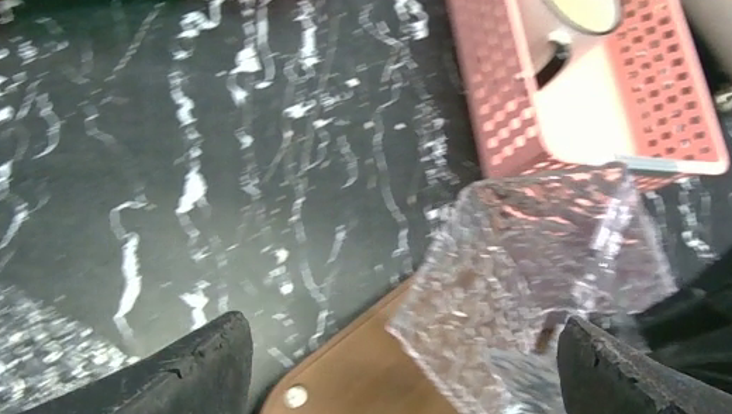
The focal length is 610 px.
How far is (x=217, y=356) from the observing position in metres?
0.123

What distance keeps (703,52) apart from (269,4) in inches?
20.64

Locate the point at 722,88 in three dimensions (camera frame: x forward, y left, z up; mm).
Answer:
(668, -404, 135)

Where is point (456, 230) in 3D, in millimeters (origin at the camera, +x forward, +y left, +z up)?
(260, -39, -10)

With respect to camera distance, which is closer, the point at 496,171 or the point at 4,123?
the point at 4,123

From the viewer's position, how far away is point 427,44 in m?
0.525

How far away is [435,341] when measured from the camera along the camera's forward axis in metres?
0.267

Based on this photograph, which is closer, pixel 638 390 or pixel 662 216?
pixel 638 390

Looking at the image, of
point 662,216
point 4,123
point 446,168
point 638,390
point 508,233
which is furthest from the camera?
point 662,216

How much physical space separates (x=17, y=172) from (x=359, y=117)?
226 millimetres

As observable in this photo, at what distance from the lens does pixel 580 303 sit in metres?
0.223

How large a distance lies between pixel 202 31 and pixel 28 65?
0.363ft

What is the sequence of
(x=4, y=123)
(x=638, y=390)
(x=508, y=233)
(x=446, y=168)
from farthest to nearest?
1. (x=446, y=168)
2. (x=4, y=123)
3. (x=508, y=233)
4. (x=638, y=390)

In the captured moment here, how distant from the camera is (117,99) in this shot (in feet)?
1.306

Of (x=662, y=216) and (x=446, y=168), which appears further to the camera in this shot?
(x=662, y=216)

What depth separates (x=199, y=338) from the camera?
123mm

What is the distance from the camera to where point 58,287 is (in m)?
0.344

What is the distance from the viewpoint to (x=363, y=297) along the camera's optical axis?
41.5 centimetres

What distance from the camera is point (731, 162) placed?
65.5 cm

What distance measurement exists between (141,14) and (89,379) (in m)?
0.239

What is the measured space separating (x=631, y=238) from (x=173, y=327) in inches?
10.16

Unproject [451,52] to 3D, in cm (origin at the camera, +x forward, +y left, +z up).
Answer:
(53.3, -7.5, 13.2)

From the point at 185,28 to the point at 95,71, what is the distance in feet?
0.226
